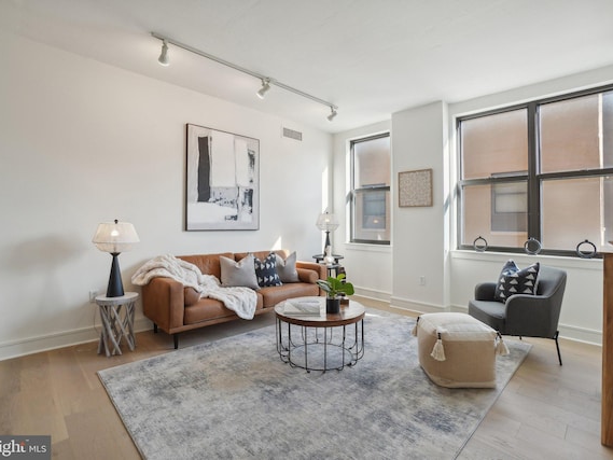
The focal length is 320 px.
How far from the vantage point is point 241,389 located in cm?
234

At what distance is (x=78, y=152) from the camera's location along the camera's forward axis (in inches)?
129

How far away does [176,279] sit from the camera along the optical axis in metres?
3.33

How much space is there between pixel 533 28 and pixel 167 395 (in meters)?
4.02

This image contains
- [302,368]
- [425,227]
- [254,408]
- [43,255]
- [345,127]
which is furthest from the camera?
[345,127]

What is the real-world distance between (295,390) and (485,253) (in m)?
2.96

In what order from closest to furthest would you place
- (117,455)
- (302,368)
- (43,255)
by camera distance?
1. (117,455)
2. (302,368)
3. (43,255)

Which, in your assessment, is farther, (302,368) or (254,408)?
(302,368)

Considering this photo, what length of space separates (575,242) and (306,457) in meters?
3.58

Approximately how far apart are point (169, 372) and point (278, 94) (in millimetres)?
3295

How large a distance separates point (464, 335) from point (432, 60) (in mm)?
2616

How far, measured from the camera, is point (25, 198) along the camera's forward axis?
3034 mm

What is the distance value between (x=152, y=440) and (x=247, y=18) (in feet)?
9.78

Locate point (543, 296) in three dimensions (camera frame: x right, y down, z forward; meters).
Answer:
(2.05, 0.58, 2.68)

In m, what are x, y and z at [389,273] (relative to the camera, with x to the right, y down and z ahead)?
(1.31, 0.68, 4.99)

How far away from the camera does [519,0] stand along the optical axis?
226 centimetres

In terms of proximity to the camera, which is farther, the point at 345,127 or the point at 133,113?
the point at 345,127

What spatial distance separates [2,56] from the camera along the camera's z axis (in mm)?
2924

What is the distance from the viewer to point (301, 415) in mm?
2008

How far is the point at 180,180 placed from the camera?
13.0 feet

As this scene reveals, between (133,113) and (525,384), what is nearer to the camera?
(525,384)

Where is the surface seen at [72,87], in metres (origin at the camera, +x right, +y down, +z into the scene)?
(-2.28, -1.39, 3.25)

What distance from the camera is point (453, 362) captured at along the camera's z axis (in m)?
2.27
